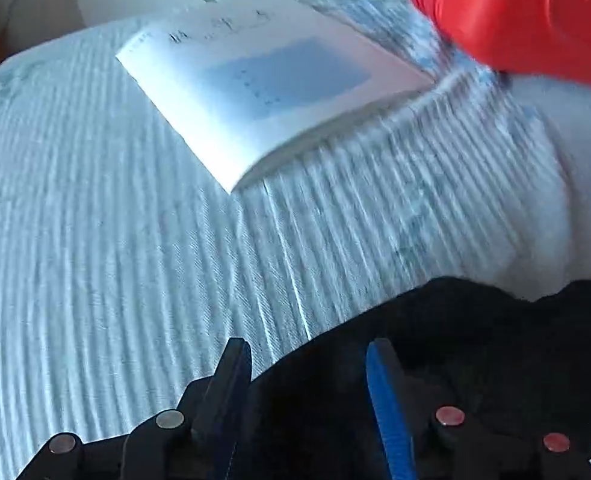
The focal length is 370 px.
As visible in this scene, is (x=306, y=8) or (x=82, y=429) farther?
(x=306, y=8)

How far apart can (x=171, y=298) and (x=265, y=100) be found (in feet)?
0.39

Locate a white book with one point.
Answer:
(267, 85)

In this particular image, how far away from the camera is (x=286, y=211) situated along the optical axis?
7.12 inches

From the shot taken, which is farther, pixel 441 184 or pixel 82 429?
pixel 441 184

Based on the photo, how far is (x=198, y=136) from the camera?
0.20 m

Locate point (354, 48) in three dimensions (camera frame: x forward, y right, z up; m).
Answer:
(0.244, 0.042, 0.141)

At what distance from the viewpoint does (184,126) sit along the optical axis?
0.668 feet

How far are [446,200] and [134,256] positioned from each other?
0.532 ft

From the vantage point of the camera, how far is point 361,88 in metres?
0.21

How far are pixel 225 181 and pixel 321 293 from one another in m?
0.08

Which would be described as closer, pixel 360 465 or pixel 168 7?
pixel 360 465

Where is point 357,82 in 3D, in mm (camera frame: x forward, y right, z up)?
(217, 38, 100)

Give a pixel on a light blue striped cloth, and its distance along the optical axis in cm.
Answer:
(68, 266), 16.7 cm

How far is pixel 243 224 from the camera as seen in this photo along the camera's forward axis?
0.18 metres

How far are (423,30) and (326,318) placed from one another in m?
0.26

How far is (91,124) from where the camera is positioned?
218 mm

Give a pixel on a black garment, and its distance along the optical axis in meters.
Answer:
[550, 375], 0.130 meters

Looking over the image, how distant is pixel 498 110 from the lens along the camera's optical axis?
0.22 metres

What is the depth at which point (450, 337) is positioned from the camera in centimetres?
14.2
